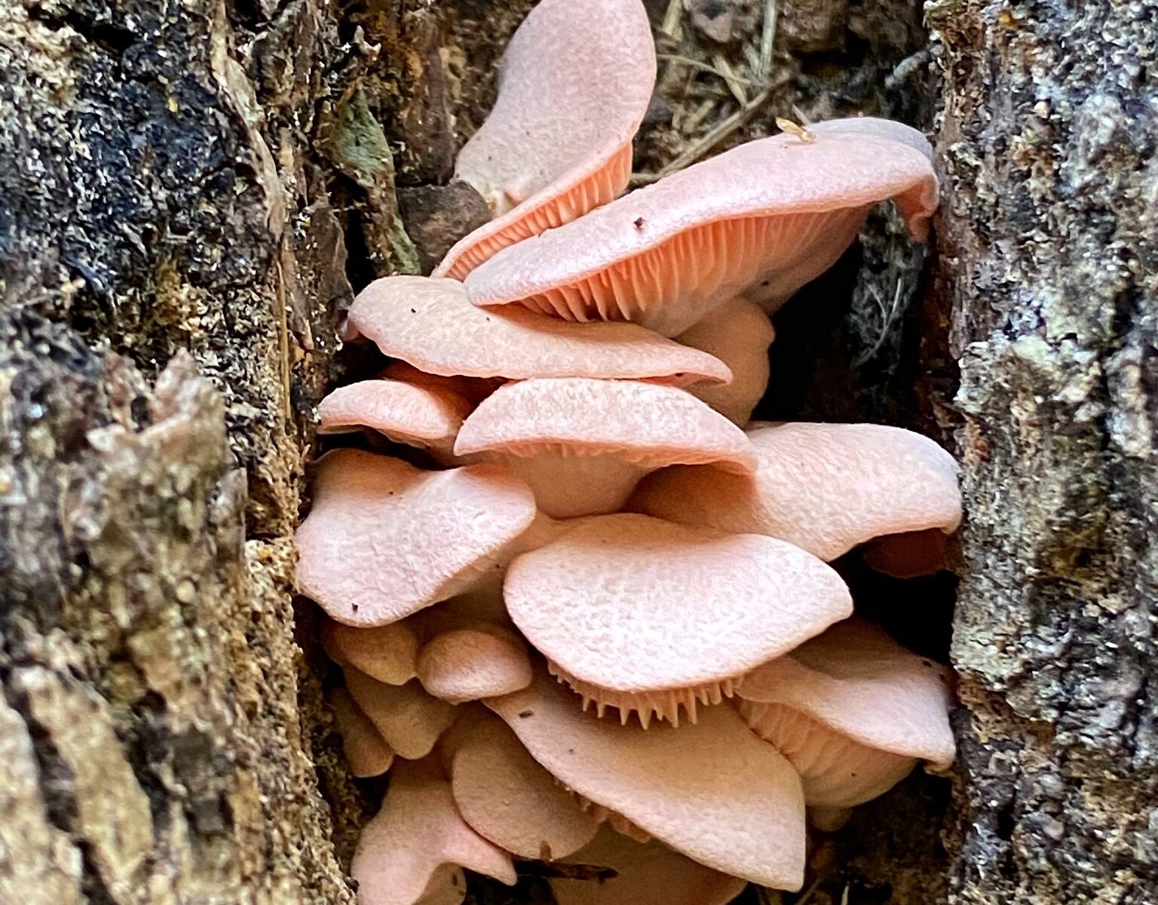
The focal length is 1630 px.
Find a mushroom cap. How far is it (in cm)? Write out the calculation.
Position in the image: (716, 231)
Opposite edges: (476, 304), (931, 164)
Span in pixels = √((931 - 476)² + (304 - 164)²) = 476 px
Real span ≈ 5.2 cm
Depth = focal length × real span / span in pixels = 1630 × 5.2 / 476 = 17.8 cm
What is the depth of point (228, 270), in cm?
17.1
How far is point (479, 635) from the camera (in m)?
0.18
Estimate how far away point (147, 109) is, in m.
0.17
